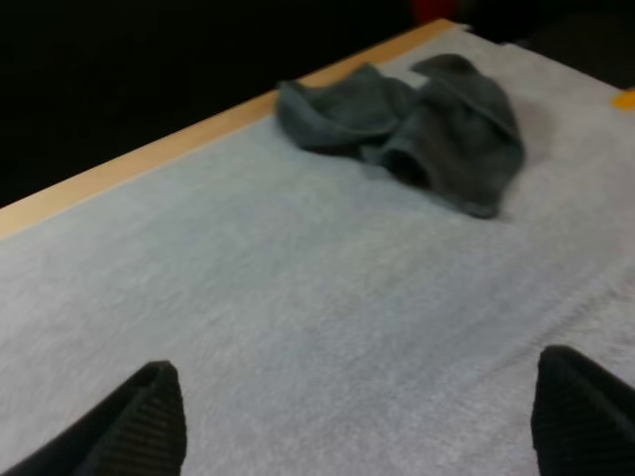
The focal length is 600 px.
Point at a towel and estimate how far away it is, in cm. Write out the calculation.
Pixel: (417, 124)
Edges: (332, 83), (524, 158)
Apparent size = √((524 − 332)² + (158 − 83)²) = 206 px
Real size ≈ 22.2 cm
Distance = focal length × real size ÷ apparent size = 600 × 22.2 ÷ 206 = 64.7 cm
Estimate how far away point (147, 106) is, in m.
0.809
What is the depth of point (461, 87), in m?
0.645
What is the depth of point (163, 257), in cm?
58.5
